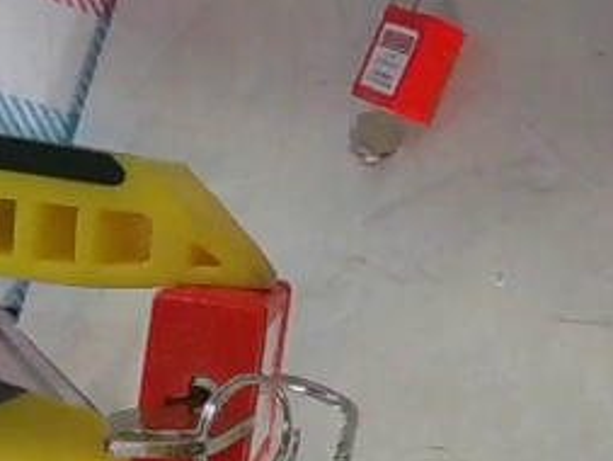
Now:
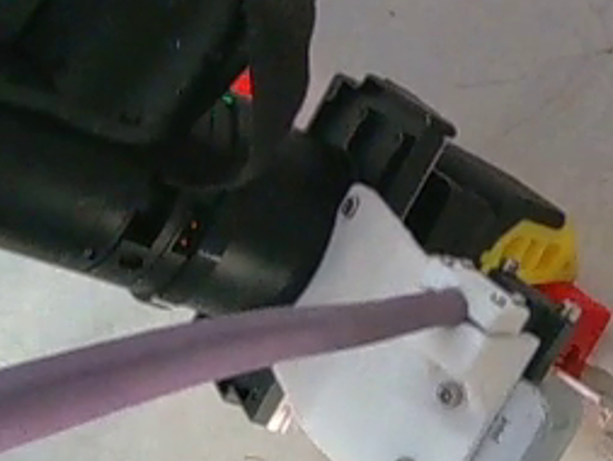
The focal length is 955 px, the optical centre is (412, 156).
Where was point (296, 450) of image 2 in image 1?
[483, 443]
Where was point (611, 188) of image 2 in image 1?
out of view
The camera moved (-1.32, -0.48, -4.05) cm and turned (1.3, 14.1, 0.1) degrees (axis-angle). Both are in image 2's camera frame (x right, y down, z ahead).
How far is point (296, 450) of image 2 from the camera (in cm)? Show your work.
In image 1: (483, 443)
Lens distortion: small
Corrected for the turn = (483, 443) rotated by (-1.3, -14.1, -0.1) degrees = (246, 471)
Shift in x = 246 - 296 = -50 px
Pixels from centre = 246 - 412 = -166 px
Depth = (focal length × move right - pixels from centre × move ahead) / shift = (955 × (-1.32) - (-166) × (-4.05)) / (-50) = (-1260.6 - 672.3) / (-50) = -1932.9 / (-50) = 38.7 cm
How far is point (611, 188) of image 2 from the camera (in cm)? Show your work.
In image 1: out of view, so can't triangulate
Depth by eye ≈ 33.4 cm
